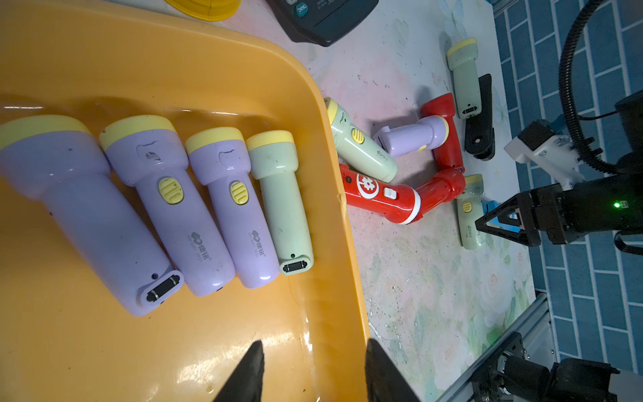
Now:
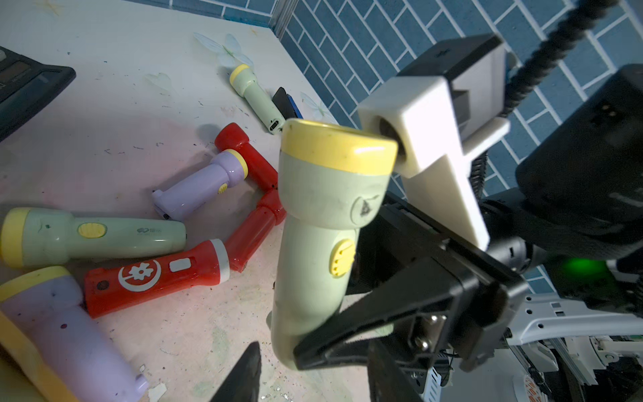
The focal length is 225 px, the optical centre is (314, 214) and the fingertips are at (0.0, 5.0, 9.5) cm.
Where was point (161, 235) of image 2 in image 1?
[386, 163]
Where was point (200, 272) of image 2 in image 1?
[398, 207]
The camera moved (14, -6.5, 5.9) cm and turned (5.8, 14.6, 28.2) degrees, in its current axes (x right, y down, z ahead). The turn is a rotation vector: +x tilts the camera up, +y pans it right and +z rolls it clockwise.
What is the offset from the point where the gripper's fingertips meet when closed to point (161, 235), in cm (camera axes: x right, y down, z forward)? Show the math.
Match in image 1: (386, 163)
Lens distortion: small
Corrected for the turn = (386, 163) rotated by (-5.8, -14.6, -28.2) degrees = (303, 174)
Disparity in x = 303 - 161 = 142 px
Pixels from centre = 303 - 314 = -11 px
Depth = (focal length * move right - pixels from centre * move ahead) / disparity = (225 * 14 - (-11) * 5.9) / 142 = (3150 - (-64.9)) / 142 = 3214.9 / 142 = 22.6 cm
Right of the camera ≈ -15.4 cm
Down from the camera ≈ 1.9 cm
From the fingertips = (right, down, depth) - fingertips = (-15.4, 1.9, 22.6) - (0.0, 5.0, 9.5) = (-15.4, -3.1, 13.1) cm
Would the fingertips close on that exact spot? no
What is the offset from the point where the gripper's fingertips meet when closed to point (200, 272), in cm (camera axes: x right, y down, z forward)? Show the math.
Match in image 1: (398, 207)
Lens distortion: small
Corrected for the turn = (398, 207) rotated by (-5.8, -14.6, -28.2) degrees = (332, 206)
Disparity in x = 332 - 200 = 132 px
Pixels from centre = 332 - 314 = 18 px
Depth = (focal length * move right - pixels from centre * move ahead) / disparity = (225 * 14 - 18 * 5.9) / 132 = (3150 - 106.2) / 132 = 3043.8 / 132 = 23.1 cm
Right of the camera ≈ -11.7 cm
Down from the camera ≈ 5.4 cm
From the fingertips = (right, down, depth) - fingertips = (-11.7, 5.4, 23.1) - (0.0, 5.0, 9.5) = (-11.7, 0.4, 13.6) cm
Would the fingertips close on that exact spot? no
